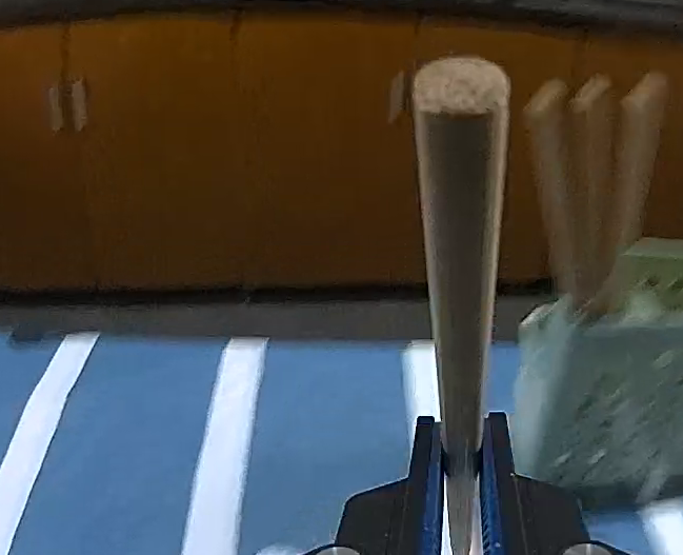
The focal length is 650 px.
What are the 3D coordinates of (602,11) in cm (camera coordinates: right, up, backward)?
(58.2, 62.1, -132.2)

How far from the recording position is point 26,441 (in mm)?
379

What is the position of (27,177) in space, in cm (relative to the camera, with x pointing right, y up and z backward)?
(-75.1, 22.8, -140.1)

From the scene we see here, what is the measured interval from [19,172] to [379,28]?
890 millimetres

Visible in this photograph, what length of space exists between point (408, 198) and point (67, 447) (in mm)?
1206

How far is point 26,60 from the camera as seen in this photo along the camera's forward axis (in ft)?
4.14

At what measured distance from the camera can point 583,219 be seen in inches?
8.55

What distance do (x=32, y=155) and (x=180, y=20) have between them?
47.0 cm

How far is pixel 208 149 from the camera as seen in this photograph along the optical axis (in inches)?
55.39

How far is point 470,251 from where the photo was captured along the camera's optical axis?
0.212ft

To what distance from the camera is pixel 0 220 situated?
1453 mm

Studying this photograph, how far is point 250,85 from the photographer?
4.395 ft

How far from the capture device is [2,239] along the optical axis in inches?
58.17

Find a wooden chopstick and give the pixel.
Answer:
(460, 263)

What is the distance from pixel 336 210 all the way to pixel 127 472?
1.18 m

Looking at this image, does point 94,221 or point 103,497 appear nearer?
point 103,497

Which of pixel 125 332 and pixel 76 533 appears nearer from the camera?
pixel 76 533

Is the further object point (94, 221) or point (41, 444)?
point (94, 221)

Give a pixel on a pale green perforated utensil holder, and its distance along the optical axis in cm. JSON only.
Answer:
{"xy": [639, 390], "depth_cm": 28.7}
